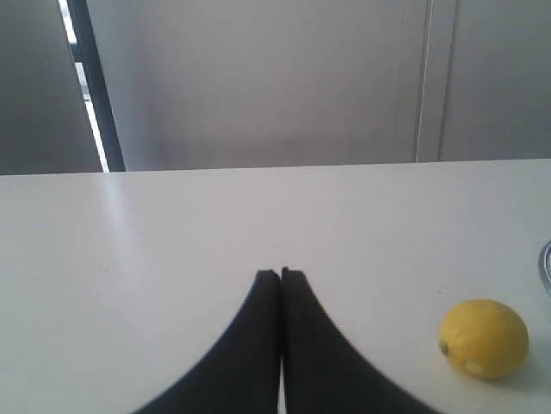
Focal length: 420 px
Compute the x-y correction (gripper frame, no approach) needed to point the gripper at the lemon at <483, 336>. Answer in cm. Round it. right: 15 and down: 13
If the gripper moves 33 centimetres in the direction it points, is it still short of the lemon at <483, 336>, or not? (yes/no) no
